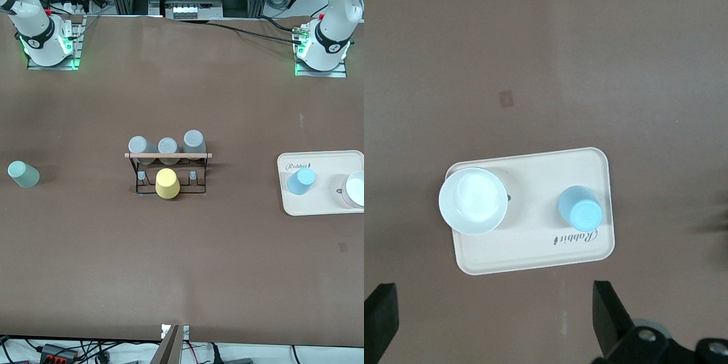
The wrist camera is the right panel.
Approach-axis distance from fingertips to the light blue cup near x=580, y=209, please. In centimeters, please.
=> 37.7 cm.
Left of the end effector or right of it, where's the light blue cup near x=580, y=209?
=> Right.
